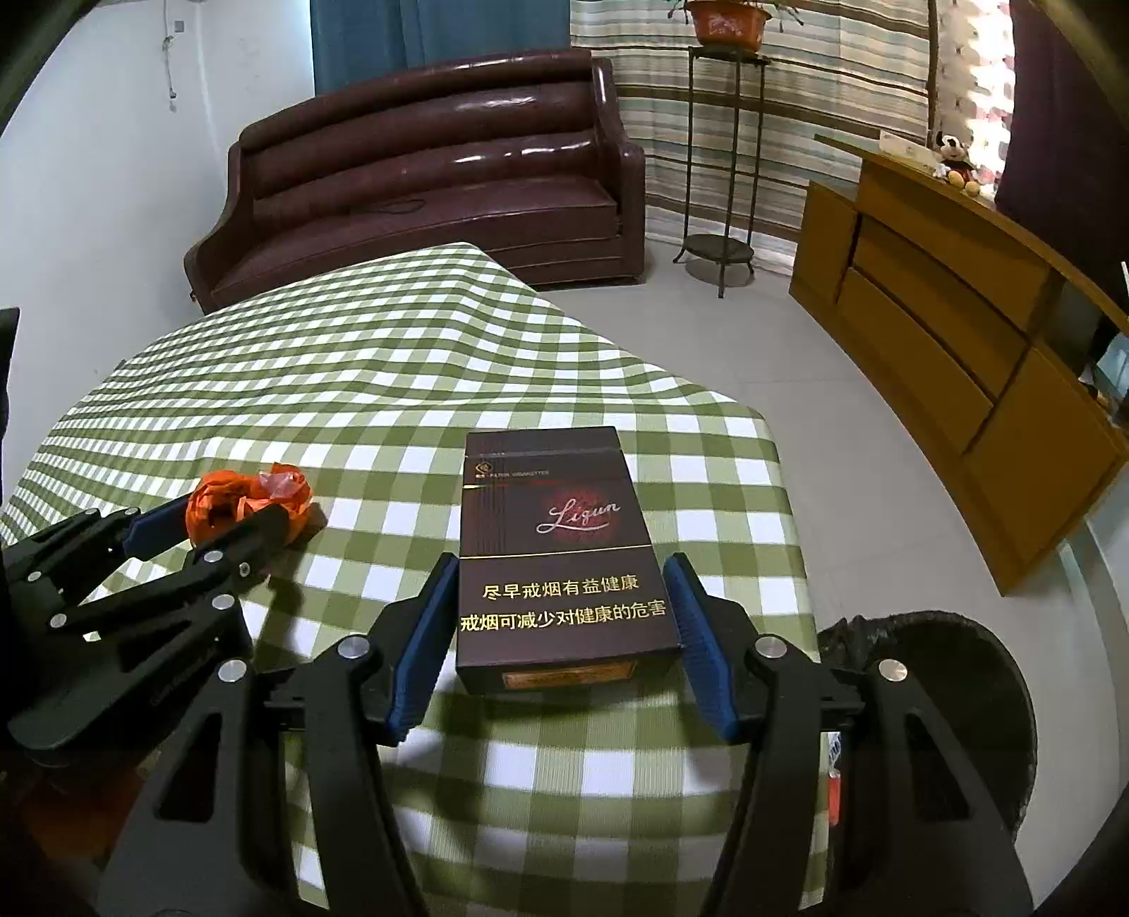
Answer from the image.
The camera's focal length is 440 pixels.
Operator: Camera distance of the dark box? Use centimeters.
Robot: About 10.4 cm
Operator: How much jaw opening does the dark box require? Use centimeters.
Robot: About 5.1 cm
